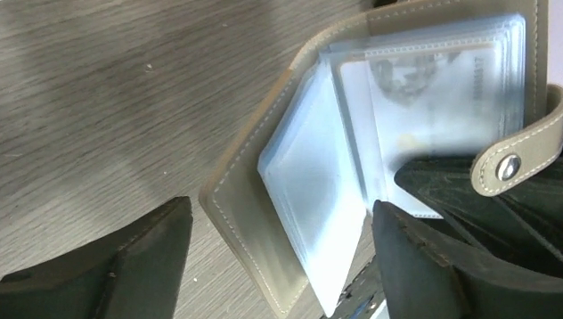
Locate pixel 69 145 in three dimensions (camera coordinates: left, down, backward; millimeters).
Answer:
(84, -5, -152)

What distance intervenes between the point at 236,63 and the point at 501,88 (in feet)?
0.410

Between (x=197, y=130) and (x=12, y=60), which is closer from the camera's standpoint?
(x=12, y=60)

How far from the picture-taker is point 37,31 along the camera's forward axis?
0.132m

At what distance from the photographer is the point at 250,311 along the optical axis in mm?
291

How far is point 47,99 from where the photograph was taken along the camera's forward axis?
141 mm

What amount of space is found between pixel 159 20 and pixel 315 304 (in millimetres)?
303

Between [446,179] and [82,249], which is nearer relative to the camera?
[82,249]

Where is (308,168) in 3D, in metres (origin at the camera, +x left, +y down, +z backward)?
(-0.010, 0.003, -0.137)

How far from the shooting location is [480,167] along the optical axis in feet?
0.401

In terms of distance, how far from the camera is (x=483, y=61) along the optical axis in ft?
0.418

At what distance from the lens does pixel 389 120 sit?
15.4 centimetres

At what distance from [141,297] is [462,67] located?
4.85 inches

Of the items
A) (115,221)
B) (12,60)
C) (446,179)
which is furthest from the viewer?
(115,221)

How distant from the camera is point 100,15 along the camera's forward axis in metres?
0.145

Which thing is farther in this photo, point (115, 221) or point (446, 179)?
point (115, 221)

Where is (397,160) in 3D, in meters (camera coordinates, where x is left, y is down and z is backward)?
(-0.051, 0.001, -0.167)

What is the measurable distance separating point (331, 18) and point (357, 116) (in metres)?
0.117

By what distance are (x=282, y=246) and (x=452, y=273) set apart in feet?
0.248

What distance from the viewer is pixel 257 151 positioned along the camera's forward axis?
0.400 feet

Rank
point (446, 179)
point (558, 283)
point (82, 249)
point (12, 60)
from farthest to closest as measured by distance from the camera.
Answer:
point (446, 179) → point (12, 60) → point (82, 249) → point (558, 283)

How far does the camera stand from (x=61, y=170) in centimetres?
15.4

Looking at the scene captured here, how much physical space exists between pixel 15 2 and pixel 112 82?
0.137 feet
